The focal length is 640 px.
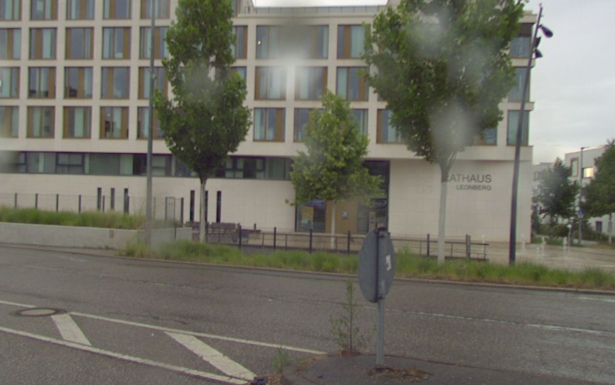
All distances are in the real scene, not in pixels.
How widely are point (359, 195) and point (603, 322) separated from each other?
20.4 m

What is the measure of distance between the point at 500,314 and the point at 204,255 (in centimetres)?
944

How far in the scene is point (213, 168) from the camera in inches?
723

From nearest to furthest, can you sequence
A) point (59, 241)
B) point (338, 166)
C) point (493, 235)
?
point (59, 241) → point (338, 166) → point (493, 235)

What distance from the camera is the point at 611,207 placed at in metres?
47.3

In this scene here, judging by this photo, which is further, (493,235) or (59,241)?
(493,235)

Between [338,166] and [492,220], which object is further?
[492,220]

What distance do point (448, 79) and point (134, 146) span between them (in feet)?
134

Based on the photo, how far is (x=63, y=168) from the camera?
2051 inches

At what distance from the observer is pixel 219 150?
1776 centimetres

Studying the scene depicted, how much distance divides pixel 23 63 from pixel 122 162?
11.8 meters

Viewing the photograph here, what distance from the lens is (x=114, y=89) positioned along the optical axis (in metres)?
52.6

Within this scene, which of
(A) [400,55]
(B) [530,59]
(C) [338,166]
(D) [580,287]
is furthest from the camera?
(C) [338,166]

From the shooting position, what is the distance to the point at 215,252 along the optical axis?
17582mm

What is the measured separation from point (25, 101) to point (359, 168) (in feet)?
115

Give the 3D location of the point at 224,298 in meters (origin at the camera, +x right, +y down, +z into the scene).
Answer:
(-1.34, 1.66, 10.26)

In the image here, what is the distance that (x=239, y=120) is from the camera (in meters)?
17.9

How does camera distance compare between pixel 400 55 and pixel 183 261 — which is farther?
pixel 183 261

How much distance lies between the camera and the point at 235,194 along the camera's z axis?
5276cm

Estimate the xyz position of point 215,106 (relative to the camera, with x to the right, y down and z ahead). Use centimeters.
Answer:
(-249, -224, 1703)

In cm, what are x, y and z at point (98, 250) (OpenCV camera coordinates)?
(-644, 174, 1907)

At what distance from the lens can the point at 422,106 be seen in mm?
14940

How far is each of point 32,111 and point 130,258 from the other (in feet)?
134
